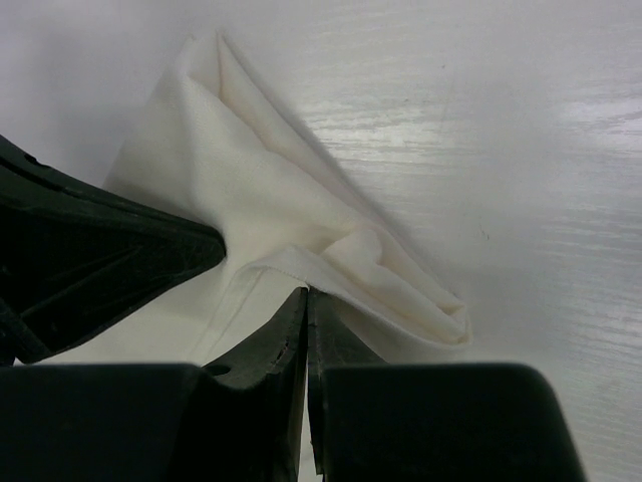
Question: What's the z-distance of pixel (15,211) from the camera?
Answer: Pixel (15,211) sits about 13.4 cm away.

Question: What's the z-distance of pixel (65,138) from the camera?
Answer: Pixel (65,138) sits about 22.3 cm away.

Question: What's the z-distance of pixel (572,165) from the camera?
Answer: Pixel (572,165) sits about 12.8 cm away.

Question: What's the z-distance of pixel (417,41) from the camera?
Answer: Pixel (417,41) sits about 13.9 cm away.

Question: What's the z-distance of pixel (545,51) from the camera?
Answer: Pixel (545,51) sits about 12.5 cm away.

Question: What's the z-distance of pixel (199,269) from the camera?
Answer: Pixel (199,269) sits about 18.5 cm away.

